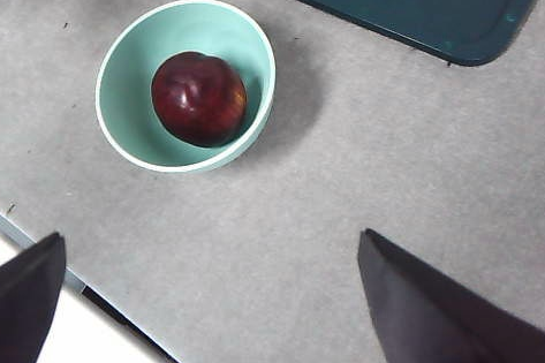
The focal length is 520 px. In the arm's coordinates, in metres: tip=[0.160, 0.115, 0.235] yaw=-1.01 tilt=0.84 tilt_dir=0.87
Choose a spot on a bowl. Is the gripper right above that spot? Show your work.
Bowl: at (209, 27)
Going straight down, the gripper lands at: (323, 312)
Offset right in the image ≈ -0.060 m
Offset up in the image ≈ 0.186 m
Image right, in the arm's axes = (cos(yaw), sin(yaw)) = (cos(-1.01), sin(-1.01)) = (0.532, -0.847)
Image up, in the arm's axes = (-sin(yaw), cos(yaw)) = (0.847, 0.532)
Move = offset right × image right + offset up × image up = -0.060 × (0.532, -0.847) + 0.186 × (0.847, 0.532) = (0.126, 0.150) m
New position = tip + move = (0.160, 0.115) + (0.126, 0.150) = (0.286, 0.265) m
Length of the move = √(0.126² + 0.150²) = 0.196 m
Lined up (within 0.02 m)? 0.196 ≥ 0.02, so no
